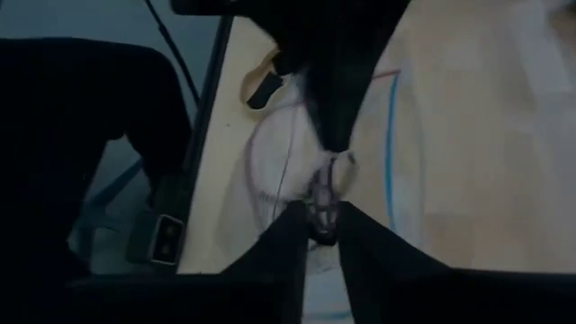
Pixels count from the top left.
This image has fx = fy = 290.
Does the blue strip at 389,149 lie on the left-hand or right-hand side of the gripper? right
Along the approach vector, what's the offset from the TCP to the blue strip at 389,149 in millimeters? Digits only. 213
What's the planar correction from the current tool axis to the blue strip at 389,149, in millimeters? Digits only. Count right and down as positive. [98, 44]
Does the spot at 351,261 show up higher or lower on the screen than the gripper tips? lower
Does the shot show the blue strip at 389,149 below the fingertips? no
